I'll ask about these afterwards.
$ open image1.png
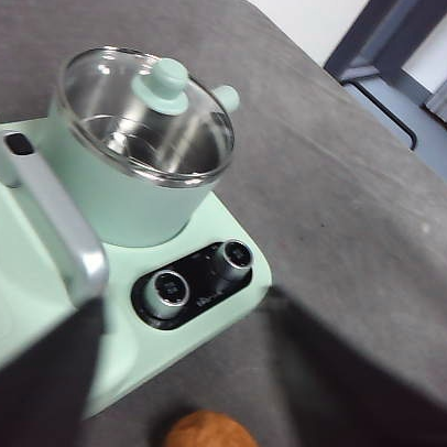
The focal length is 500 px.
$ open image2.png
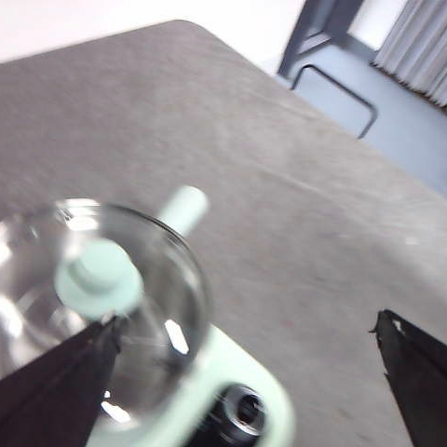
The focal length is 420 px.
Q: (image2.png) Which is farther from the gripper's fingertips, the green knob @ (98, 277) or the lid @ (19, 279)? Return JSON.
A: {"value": "lid"}
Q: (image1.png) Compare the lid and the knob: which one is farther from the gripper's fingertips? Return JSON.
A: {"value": "lid"}
